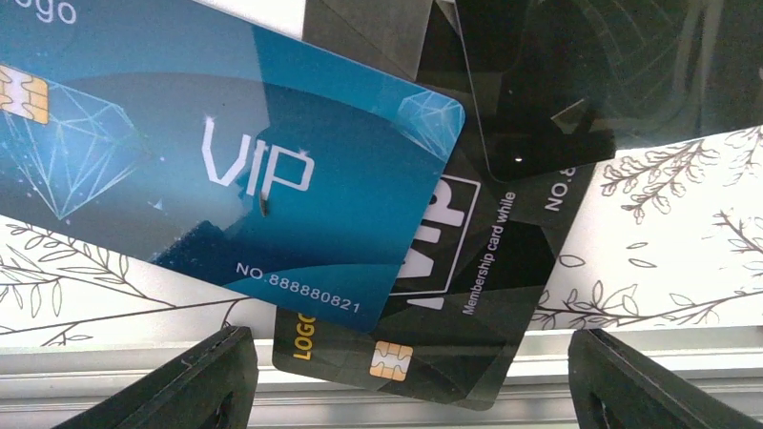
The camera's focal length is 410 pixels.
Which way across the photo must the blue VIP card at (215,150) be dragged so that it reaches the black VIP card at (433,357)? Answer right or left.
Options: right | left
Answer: right
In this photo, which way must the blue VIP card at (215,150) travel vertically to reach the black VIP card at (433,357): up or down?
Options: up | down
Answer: down
